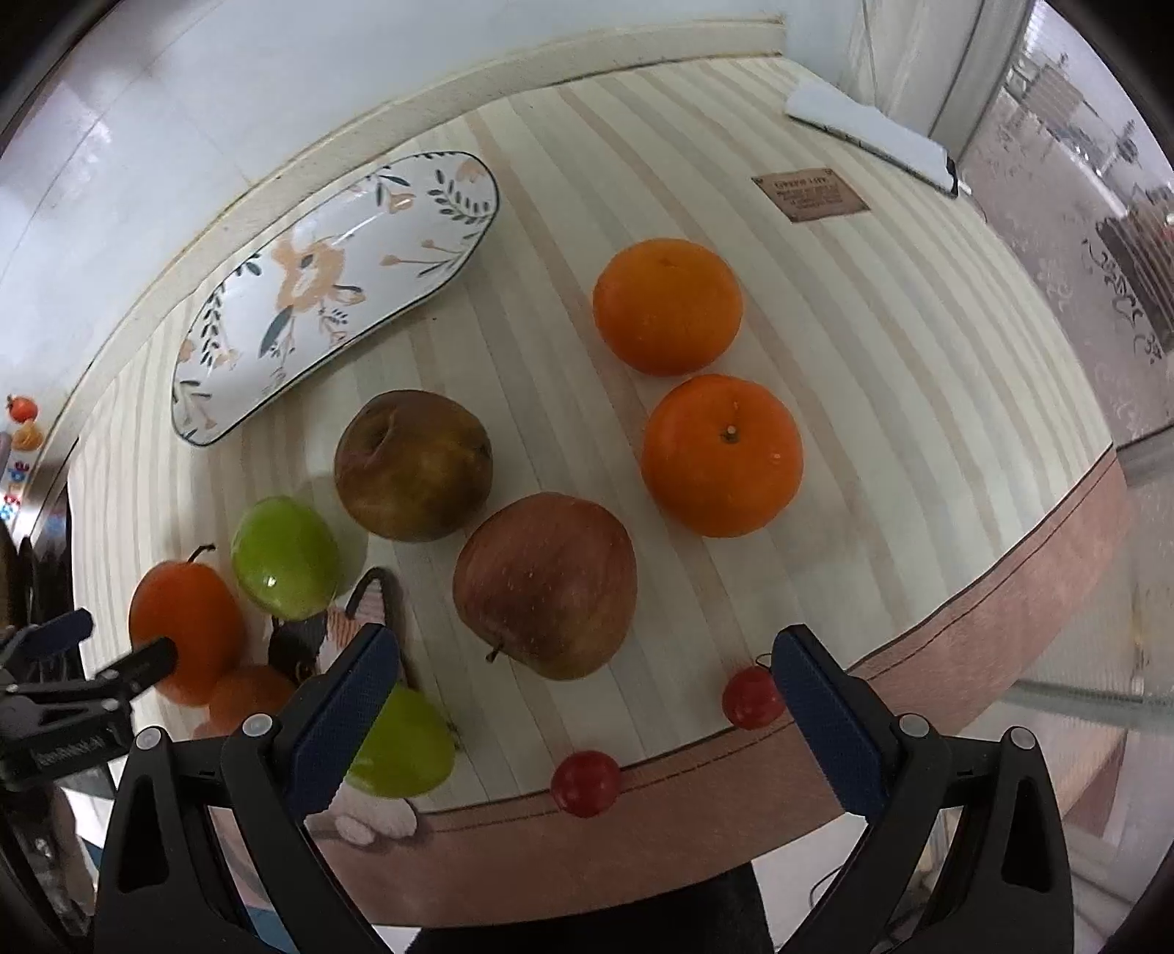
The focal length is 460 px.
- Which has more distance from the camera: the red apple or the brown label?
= brown label
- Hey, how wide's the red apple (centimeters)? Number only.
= 6.4
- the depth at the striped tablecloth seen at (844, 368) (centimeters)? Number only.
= 19.7
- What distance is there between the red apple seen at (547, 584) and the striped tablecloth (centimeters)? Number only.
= 18.1
